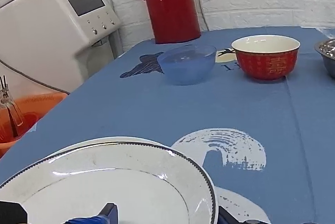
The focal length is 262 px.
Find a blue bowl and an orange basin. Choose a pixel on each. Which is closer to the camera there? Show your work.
Blue bowl: at (187, 64), depth ≈ 38.9 cm
Orange basin: at (20, 120), depth ≈ 72.4 cm
Compare the depths: 38.9 < 72.4
Answer: blue bowl
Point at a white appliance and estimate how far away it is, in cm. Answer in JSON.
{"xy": [51, 25], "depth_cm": 63.0}
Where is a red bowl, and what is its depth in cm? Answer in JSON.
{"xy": [266, 59], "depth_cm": 33.3}
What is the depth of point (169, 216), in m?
0.151
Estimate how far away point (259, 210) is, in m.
0.193
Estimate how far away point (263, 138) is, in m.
0.265
